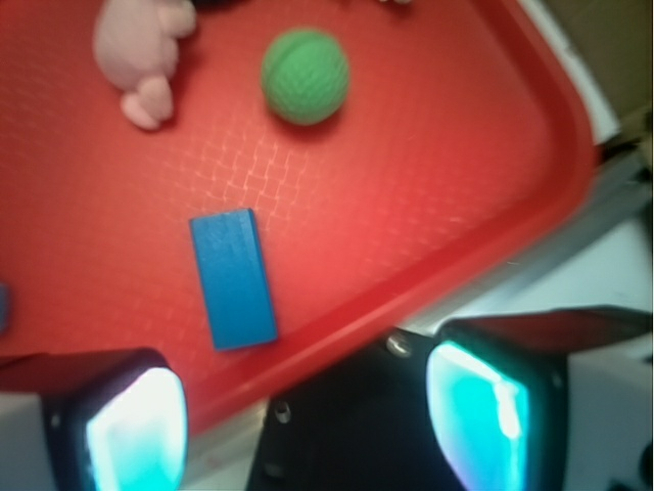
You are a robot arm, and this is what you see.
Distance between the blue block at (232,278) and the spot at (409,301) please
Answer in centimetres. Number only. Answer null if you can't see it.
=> 8.4
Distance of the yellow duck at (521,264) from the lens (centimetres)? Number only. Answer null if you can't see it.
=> null
